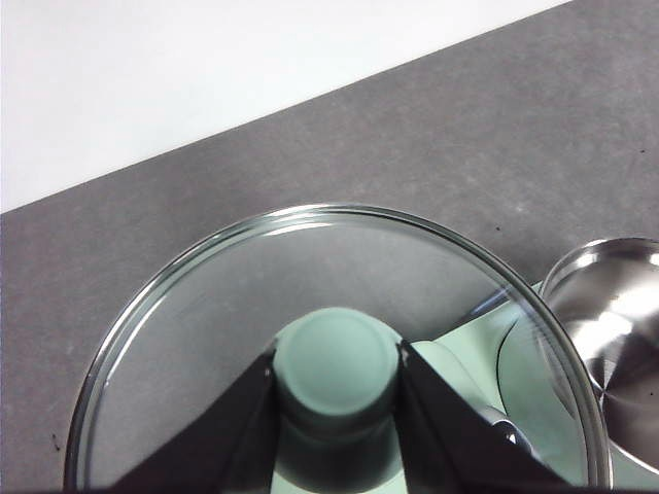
**Question:** Quick one: depth of the surface at (519, 160)? Report lengths in cm. Just the number.
**Answer:** 55.8

**Question:** camera to the surface at (544, 449) distance pls
Report lengths in cm. Just the number.
**Answer:** 21.2

**Question:** How far is the surface at (519, 160) located from the surface at (216, 301)? Report lengths in cm. Just the number.
**Answer:** 48.6

